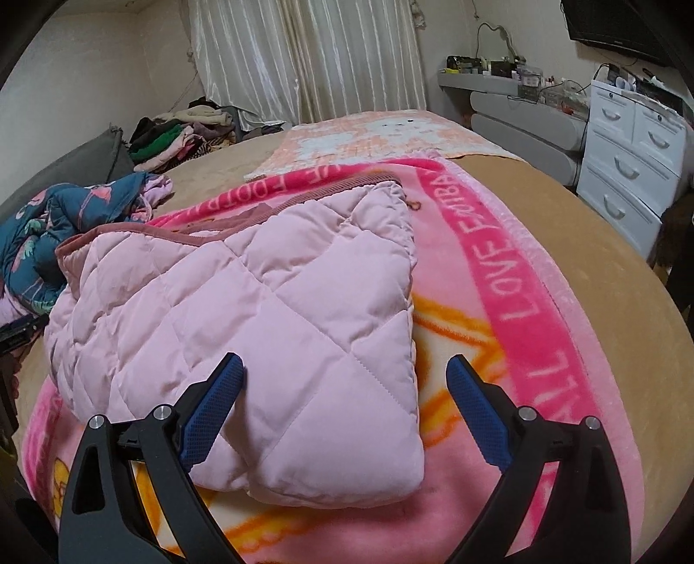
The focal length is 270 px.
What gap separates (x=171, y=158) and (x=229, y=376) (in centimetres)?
216.5

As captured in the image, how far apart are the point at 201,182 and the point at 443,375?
1.100m

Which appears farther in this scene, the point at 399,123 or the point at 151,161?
the point at 151,161

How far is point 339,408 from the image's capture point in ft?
0.345

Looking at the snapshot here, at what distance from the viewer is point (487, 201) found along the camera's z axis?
1.281ft

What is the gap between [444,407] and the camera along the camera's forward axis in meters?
0.187

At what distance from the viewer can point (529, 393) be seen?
6.81 inches

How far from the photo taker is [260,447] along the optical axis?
0.100 meters

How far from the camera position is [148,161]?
1500 mm

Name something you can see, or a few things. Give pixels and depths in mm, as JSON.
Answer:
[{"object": "blanket", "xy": [512, 278], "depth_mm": 267}, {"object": "jacket", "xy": [260, 330], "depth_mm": 141}, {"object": "curtains", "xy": [312, 57], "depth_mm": 1759}]

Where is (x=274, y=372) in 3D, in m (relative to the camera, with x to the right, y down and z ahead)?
(-0.033, 0.042, 0.119)

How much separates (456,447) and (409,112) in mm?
1548

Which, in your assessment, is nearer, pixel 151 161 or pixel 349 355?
pixel 349 355

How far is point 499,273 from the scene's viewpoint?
278mm

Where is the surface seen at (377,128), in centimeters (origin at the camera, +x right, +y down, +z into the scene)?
(13.6, -65.0, 96.4)

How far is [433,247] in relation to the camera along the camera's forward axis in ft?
1.095

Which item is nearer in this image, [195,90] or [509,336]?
[509,336]

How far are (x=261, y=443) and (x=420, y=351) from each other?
168 mm
